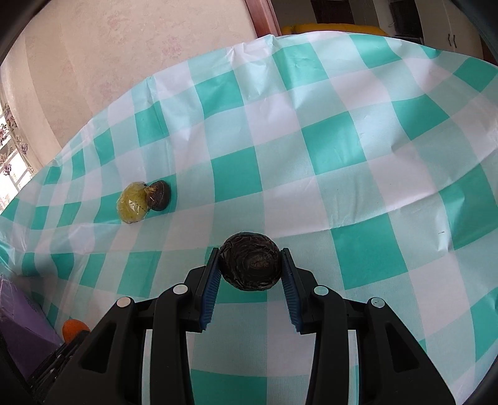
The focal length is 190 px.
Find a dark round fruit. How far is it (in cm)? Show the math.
Pixel: (250, 265)
Edges: (250, 232), (250, 291)
Span in pixels = 291 - 232 = 59 px
Actual span ≈ 3.6 cm
Depth = focal length × actual span / span in pixels = 190 × 3.6 / 59 = 11.6 cm
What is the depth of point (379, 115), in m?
0.151
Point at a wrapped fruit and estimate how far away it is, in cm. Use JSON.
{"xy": [132, 202], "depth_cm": 23.0}
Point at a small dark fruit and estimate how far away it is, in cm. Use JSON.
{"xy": [160, 196], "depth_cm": 22.7}
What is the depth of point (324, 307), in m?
0.066
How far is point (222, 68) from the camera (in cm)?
20.2
